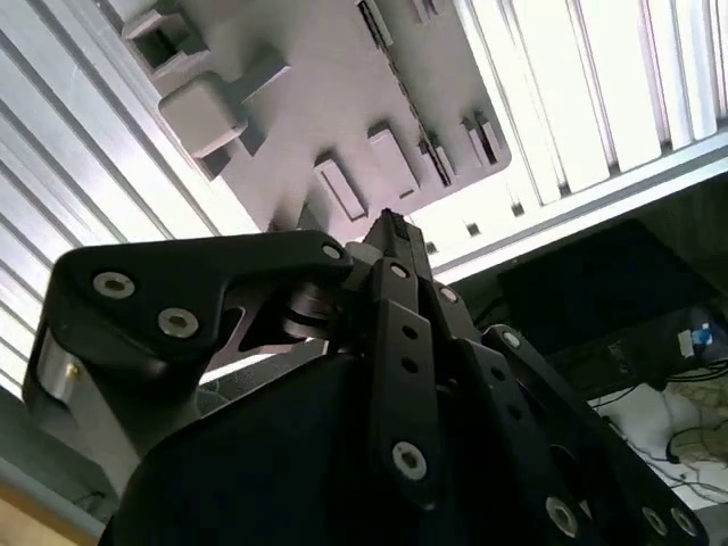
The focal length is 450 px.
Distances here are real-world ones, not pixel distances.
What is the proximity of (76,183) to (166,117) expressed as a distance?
0.229 m

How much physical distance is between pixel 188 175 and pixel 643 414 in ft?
5.683

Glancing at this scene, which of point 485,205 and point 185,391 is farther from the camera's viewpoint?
point 485,205

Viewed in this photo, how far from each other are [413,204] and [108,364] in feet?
1.030

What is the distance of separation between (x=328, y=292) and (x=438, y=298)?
3.2 centimetres

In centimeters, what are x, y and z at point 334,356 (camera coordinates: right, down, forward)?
(-0.6, 1.8, 9.1)

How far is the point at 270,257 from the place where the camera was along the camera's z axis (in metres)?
0.103

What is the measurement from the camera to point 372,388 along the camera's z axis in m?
0.077

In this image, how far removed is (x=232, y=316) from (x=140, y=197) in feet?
1.066

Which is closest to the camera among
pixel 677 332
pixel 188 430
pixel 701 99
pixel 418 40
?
pixel 188 430

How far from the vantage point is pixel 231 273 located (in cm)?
9.3

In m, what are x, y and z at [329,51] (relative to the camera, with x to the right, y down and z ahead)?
(-0.023, -0.149, 0.307)

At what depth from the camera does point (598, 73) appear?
31.6 centimetres

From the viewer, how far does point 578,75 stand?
318mm

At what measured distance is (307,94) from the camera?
1.058ft

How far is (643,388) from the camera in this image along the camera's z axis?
1491 mm

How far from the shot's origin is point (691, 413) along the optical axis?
153.8cm

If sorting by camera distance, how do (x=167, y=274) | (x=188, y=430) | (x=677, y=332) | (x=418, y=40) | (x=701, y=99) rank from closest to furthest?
(x=188, y=430) < (x=167, y=274) < (x=418, y=40) < (x=701, y=99) < (x=677, y=332)

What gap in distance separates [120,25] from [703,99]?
41.8 cm

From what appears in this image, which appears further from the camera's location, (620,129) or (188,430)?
(620,129)

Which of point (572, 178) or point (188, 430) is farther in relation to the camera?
point (572, 178)

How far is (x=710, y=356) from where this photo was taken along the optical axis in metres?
1.114

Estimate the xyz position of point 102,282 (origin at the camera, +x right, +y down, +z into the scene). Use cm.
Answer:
(-4.4, 0.2, 7.5)
